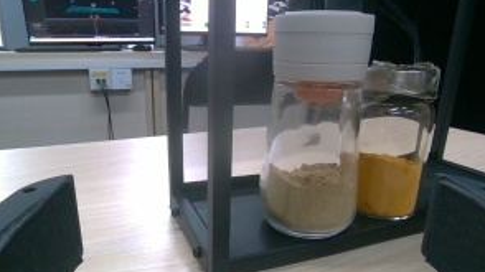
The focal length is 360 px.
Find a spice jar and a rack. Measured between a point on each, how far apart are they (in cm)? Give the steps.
Spice jar: pixel (322, 37), depth ≈ 21.1 cm
Rack: pixel (238, 248), depth ≈ 25.9 cm
Offset in the image plane ≈ 14.3 cm
Depth offset = 25.9 - 21.1 = 4.8 cm
Distance = √(offset in the image plane² + depth offset²) = √(14.3² + 4.8²) = 15.1 cm
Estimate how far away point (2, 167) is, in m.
0.467
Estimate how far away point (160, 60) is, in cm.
164.9
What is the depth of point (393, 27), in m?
1.623
